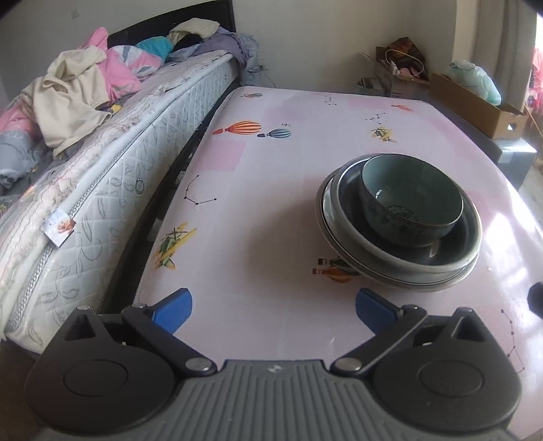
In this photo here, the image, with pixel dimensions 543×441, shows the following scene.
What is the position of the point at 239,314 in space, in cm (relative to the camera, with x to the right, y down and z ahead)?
(-3.2, 7.7, 22.3)

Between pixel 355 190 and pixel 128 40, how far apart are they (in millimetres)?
2138

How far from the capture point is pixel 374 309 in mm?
113

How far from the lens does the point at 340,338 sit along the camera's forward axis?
20.1 cm

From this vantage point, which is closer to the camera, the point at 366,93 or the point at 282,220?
the point at 282,220

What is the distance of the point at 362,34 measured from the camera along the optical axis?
1.303 metres

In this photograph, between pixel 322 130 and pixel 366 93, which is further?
pixel 366 93

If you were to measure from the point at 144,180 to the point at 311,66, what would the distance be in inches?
60.99

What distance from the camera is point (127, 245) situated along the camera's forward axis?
1.847ft

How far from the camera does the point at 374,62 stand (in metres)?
1.384

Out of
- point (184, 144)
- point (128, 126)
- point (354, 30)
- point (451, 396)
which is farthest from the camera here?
point (354, 30)

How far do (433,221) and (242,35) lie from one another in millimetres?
1661

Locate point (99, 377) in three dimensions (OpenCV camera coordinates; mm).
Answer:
(-46, 38, 46)

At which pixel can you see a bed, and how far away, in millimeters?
(101,189), 463 millimeters

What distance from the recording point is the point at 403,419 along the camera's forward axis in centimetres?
3.8

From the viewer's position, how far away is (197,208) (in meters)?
0.319

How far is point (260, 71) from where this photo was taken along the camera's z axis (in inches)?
63.74

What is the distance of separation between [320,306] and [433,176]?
19.3 centimetres
